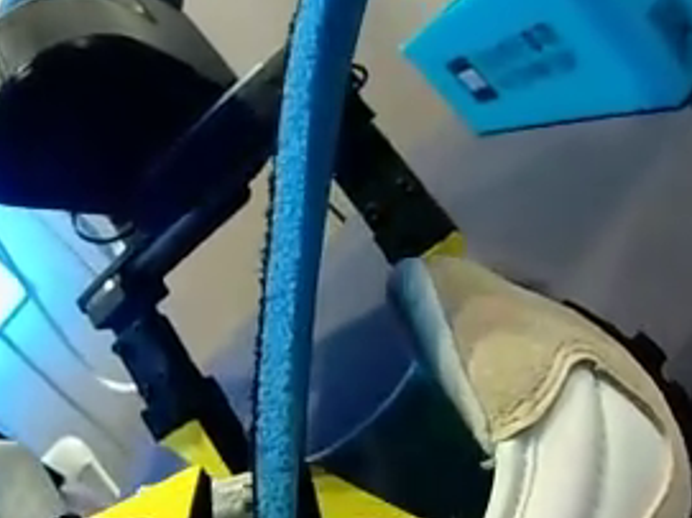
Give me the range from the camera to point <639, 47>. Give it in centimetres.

29.6 cm

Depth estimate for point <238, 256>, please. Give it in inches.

71.6 in

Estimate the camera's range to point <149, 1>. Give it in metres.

0.167 m

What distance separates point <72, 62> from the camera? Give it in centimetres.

11.6 cm

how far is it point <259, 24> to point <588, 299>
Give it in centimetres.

176.6 cm

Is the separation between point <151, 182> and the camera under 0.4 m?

yes

